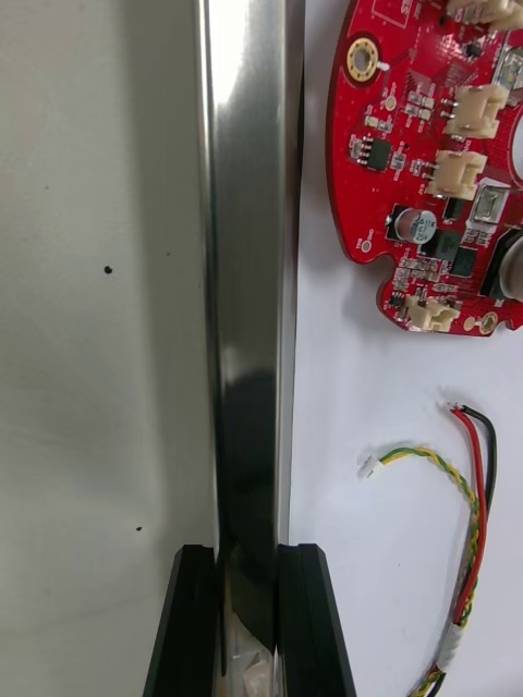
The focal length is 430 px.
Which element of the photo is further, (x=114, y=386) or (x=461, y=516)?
(x=461, y=516)

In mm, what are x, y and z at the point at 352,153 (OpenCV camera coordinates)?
(18, -35, 77)

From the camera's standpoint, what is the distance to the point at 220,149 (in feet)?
0.21

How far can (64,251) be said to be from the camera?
3.09 inches

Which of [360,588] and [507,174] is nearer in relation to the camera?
[507,174]

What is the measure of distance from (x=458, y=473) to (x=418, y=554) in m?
0.03

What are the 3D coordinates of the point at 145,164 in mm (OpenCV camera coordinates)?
(-19, -33, 77)

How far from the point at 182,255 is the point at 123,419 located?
0.04 m

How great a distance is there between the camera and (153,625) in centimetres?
11.8

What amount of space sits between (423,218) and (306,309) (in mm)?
30

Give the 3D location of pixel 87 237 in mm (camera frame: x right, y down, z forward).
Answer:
(-30, -20, 79)

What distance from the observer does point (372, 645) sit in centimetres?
15.1

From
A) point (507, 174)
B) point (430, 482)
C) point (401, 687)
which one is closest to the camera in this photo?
point (507, 174)

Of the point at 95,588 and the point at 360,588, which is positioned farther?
the point at 360,588

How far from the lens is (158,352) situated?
0.09 m

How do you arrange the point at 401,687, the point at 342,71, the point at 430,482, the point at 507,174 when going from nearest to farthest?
1. the point at 342,71
2. the point at 507,174
3. the point at 430,482
4. the point at 401,687

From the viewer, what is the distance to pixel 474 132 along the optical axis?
79mm

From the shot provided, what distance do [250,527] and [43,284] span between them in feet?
0.20

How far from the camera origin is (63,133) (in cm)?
7.2

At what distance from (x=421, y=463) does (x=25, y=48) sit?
13.0cm

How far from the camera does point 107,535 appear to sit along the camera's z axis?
0.339 ft

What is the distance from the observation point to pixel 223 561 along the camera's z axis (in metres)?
0.09

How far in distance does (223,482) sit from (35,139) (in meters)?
0.07
